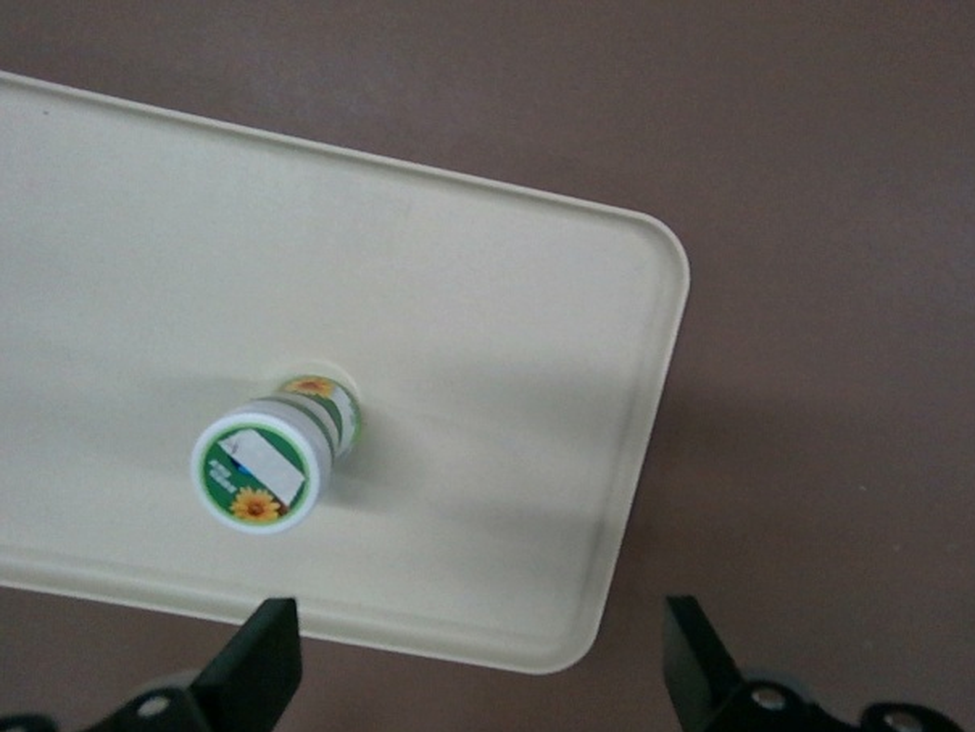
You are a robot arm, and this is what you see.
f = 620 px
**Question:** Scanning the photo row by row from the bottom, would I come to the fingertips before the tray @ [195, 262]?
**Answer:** Yes.

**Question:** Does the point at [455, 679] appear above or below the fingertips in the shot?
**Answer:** In the shot, the point at [455, 679] is below the fingertips.

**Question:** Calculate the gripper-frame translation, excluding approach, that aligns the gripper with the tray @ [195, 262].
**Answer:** Translate 0.160 meters to the left and 0.096 meters up.

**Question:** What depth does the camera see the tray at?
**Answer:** Looks like 0.318 meters.

